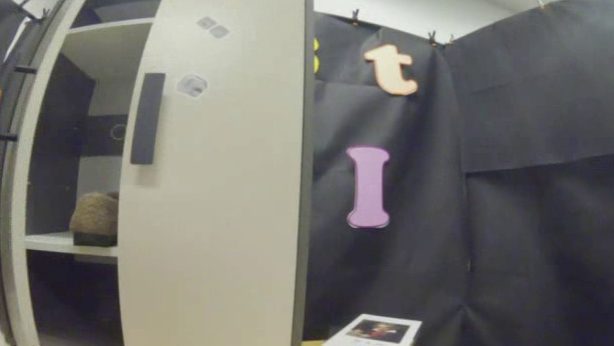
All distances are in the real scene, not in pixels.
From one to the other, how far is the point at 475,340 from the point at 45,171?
143.6 cm

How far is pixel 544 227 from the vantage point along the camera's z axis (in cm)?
80.8

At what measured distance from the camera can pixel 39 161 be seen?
461 mm

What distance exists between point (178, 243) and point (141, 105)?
21.5 cm

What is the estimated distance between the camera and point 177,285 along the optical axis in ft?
1.230

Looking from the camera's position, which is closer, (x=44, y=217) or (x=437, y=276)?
(x=44, y=217)

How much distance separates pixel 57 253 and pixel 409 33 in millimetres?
1555

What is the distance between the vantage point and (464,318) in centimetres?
99.9

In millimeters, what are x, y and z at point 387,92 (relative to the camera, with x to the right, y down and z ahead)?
(301, -348, 1140)

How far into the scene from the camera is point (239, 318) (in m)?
0.391

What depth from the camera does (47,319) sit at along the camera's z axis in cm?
40.7

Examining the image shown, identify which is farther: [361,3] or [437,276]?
[361,3]

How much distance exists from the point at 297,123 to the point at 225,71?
5.42 inches

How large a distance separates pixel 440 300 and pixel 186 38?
3.827 ft

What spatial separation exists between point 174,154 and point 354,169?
712 millimetres

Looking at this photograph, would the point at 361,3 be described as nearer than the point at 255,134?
No

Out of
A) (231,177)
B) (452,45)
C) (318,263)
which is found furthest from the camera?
(452,45)

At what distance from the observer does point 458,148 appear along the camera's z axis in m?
1.140

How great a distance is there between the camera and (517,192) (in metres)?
0.916

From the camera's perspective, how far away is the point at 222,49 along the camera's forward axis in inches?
17.53

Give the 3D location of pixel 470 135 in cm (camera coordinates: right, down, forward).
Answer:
(62.0, -18.7, 110.3)

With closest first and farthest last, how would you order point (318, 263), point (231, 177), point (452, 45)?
point (231, 177) → point (318, 263) → point (452, 45)

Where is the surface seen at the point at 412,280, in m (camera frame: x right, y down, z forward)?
(0.381, 0.407, 1.019)
